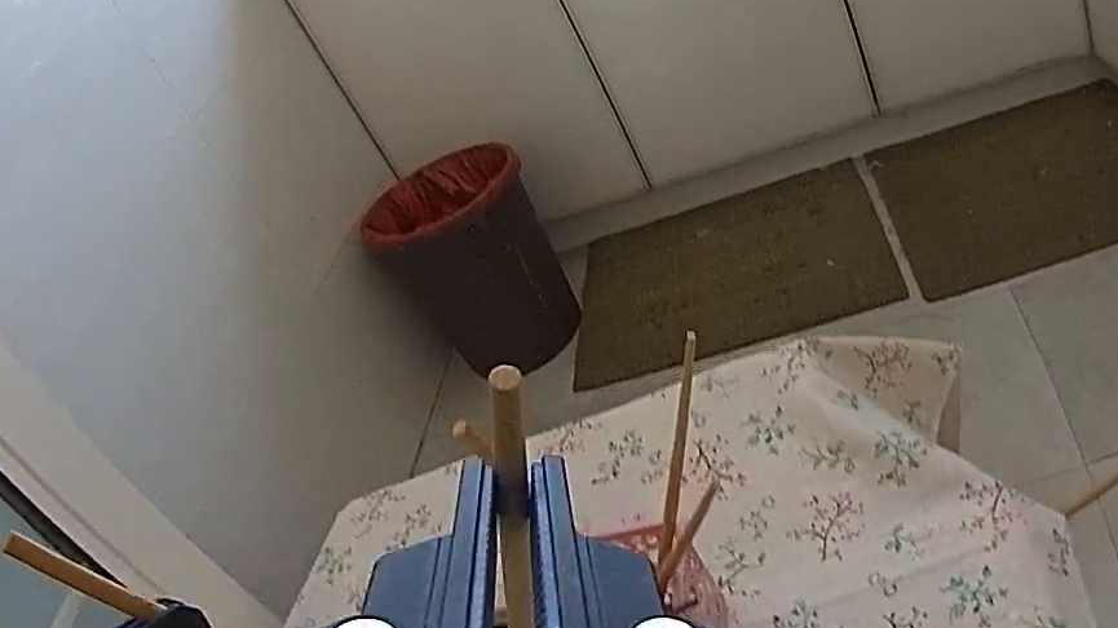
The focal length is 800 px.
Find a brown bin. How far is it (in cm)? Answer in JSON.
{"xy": [459, 233], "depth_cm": 109.1}
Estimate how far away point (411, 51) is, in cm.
124.1
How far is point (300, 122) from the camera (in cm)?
117.2
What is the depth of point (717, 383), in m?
0.64
